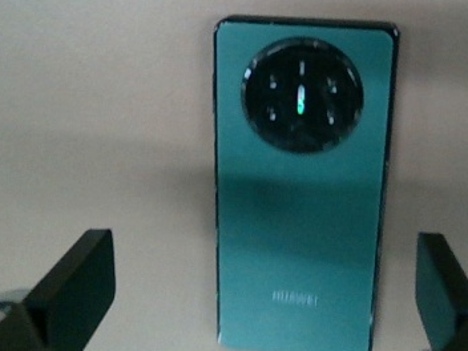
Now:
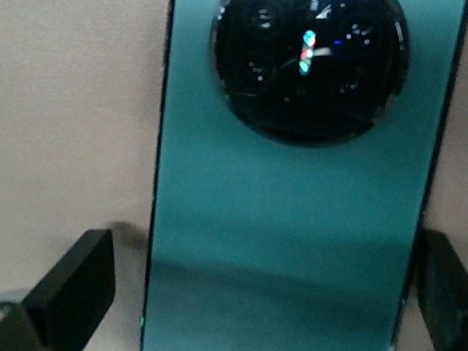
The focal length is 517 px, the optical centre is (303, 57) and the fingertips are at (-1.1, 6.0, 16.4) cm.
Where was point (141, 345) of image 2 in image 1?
[218, 287]
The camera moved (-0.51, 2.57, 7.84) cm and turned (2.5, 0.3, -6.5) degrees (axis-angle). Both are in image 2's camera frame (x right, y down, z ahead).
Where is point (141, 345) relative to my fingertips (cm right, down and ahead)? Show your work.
Same point in image 1: (218, 287)
Lens distortion: small
Corrected for the turn = (218, 287) rotated by (-2.5, -0.3, 6.5) degrees = (186, 303)
Parallax in x = 186 - 141 = 45 px
Pixels from centre = 186 - 303 = -117 px
Depth = (focal length * move right - pixels from centre * move ahead) / parallax = (517 * (-0.51) - (-117) * 7.84) / 45 = (-263.67 - (-917.28)) / 45 = 653.61 / 45 = 14.5 cm
Right of the camera = (x - centre x) * depth / focal length = (141 - 303) * 14.5 / 517 = -4.5 cm
Down from the camera = (y - centre y) * depth / focal length = (345 - 57) * 14.5 / 517 = 8.1 cm
Offset = (right, down, depth) - fingertips = (-4.5, 8.1, 14.5) - (-1.1, 6.0, 16.4) = (-3.4, 2.1, -1.9) cm
Between the fingers? no
